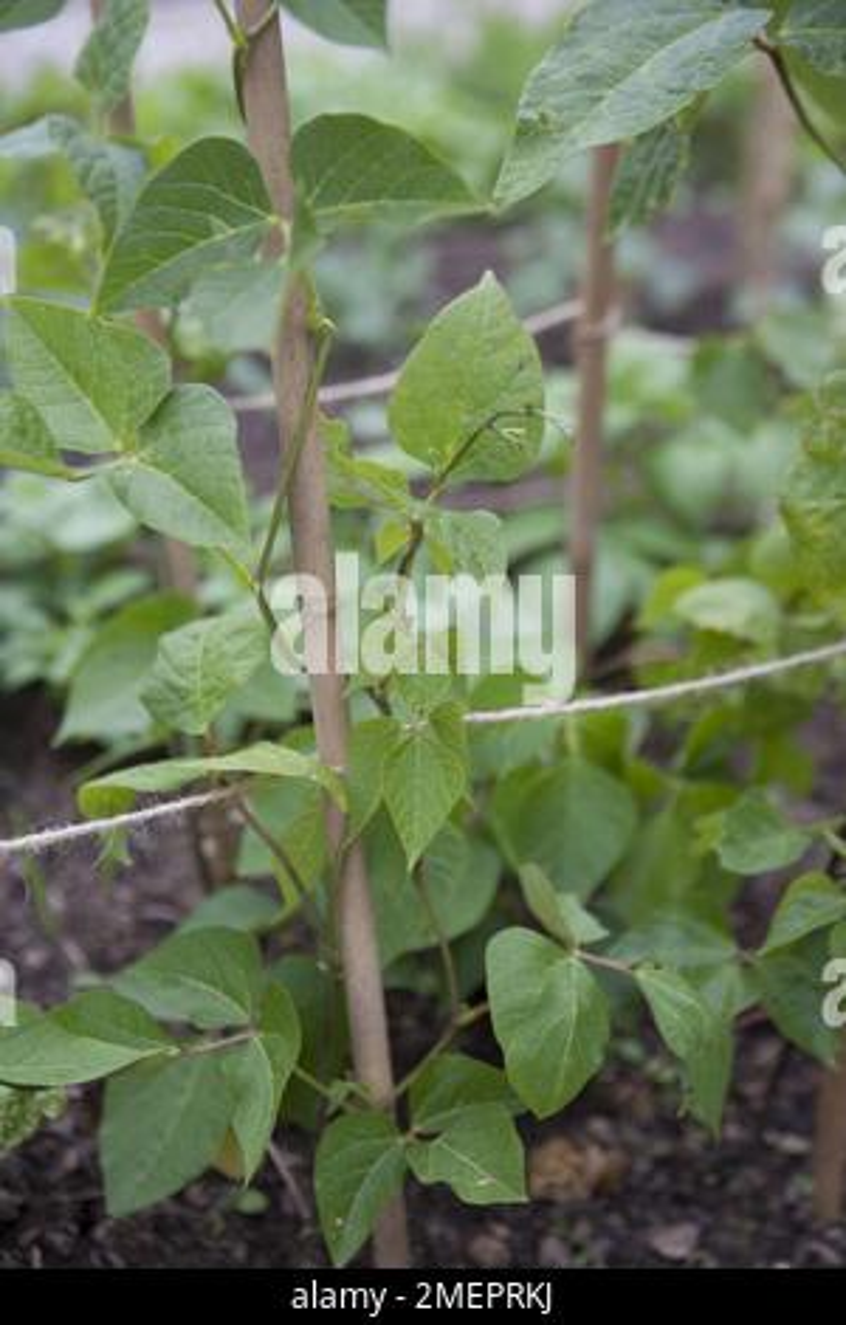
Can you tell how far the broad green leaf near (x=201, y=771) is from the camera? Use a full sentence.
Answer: The broad green leaf near (x=201, y=771) sits 0.93 meters from the camera.
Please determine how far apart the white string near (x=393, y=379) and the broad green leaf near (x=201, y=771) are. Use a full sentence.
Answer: Going straight from the white string near (x=393, y=379) to the broad green leaf near (x=201, y=771) covers 0.36 meters.
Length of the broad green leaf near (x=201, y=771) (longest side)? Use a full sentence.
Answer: In real life, the broad green leaf near (x=201, y=771) is about 0.10 meters long.
